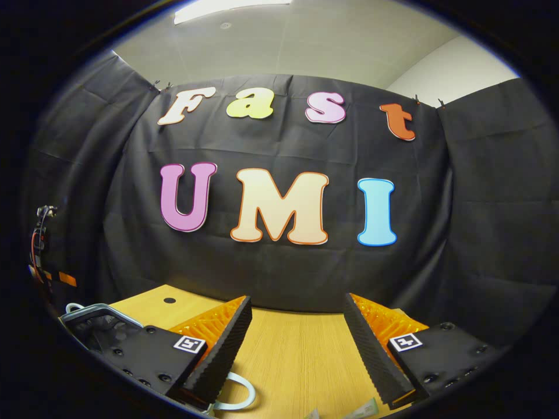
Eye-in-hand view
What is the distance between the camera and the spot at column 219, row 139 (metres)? 0.740 m.
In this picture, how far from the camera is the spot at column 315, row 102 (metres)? 0.759 m.
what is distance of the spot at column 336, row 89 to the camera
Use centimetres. 76.5 cm.
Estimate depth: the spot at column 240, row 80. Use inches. 31.3 in.
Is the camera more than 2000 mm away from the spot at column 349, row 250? No.
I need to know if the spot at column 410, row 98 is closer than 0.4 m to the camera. No.
